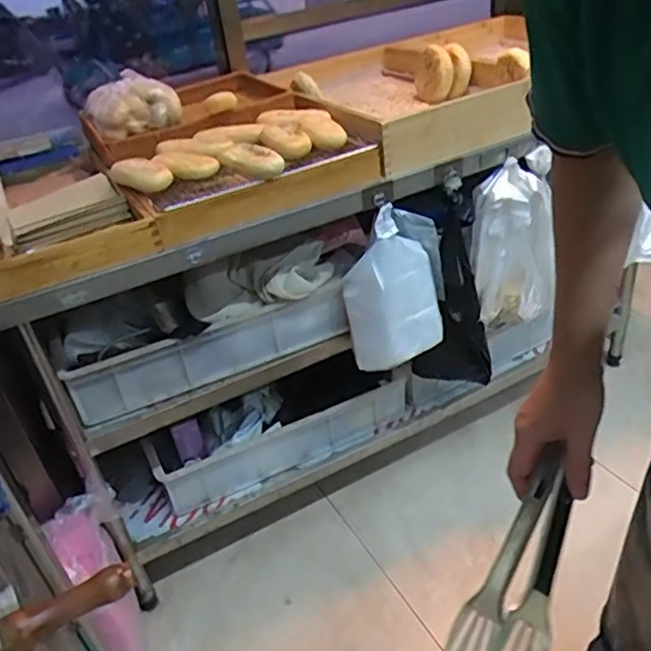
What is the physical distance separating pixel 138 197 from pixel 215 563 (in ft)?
2.897

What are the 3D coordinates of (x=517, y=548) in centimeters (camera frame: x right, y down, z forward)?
(16.6, 19.3, 53.3)

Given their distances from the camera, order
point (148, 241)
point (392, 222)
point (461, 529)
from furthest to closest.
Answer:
point (461, 529) > point (392, 222) > point (148, 241)

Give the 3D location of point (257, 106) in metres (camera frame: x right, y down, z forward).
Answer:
(-0.137, -0.442, 1.247)

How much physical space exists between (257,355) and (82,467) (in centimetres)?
37.4

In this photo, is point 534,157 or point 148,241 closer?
point 148,241

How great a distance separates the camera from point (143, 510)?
1.354 metres

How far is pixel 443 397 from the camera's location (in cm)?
152.4

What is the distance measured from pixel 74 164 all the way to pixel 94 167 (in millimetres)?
44

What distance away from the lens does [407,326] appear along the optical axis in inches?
47.35

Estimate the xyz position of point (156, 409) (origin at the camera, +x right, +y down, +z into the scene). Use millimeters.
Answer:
(-313, 155, 1141)

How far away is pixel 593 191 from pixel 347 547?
1133 mm

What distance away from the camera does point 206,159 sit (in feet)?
3.510

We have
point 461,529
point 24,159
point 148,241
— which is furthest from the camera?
point 461,529

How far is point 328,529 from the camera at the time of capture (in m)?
1.467

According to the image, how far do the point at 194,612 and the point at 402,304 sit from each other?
800 millimetres

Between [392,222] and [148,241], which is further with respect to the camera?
[392,222]

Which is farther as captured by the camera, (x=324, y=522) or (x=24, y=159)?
(x=324, y=522)

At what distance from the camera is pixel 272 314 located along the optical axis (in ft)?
3.774

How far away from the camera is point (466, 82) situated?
1.361 m

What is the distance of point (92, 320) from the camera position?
46.83 inches

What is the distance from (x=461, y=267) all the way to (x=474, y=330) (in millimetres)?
145

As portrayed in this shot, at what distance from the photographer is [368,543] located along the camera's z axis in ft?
4.712
